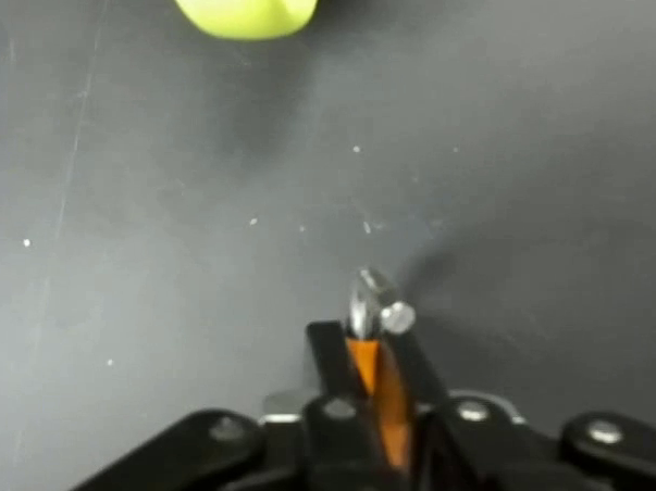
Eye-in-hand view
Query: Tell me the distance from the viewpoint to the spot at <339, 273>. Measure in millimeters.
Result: 190 millimeters
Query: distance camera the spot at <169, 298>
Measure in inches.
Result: 7.7 inches
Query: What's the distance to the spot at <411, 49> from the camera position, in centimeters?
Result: 18.5 centimeters
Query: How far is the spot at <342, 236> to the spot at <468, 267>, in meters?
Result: 0.029 meters
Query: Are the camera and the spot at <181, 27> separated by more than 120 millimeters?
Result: yes
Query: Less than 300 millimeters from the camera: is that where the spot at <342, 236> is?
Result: yes
